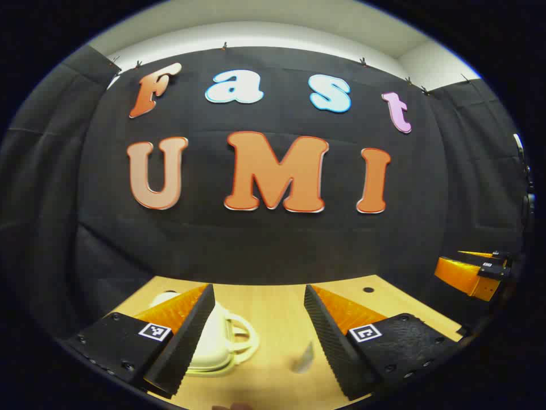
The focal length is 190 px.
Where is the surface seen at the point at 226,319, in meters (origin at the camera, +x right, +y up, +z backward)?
(-0.118, -0.344, -0.383)

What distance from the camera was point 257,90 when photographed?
589 millimetres

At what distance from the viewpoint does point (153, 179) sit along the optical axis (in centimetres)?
62.1

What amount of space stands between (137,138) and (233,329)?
0.89 metres

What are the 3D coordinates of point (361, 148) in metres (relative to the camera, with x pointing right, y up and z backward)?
(0.356, 0.256, -0.635)

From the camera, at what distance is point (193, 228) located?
68.7 cm

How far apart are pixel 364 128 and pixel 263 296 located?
901mm

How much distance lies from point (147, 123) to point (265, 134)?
52.8cm

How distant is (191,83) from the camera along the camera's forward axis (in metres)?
0.56

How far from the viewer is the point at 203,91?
57.2 cm

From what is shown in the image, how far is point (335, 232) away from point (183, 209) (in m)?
0.62

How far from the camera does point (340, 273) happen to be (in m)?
0.73

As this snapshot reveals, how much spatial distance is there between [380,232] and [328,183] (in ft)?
1.14

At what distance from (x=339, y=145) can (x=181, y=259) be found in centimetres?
86.0

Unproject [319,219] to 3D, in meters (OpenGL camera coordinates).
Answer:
(0.186, -0.064, -0.700)

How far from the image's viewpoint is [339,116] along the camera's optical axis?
62.7 centimetres

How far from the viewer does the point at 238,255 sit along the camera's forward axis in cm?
71.6

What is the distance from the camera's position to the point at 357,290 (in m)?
0.64
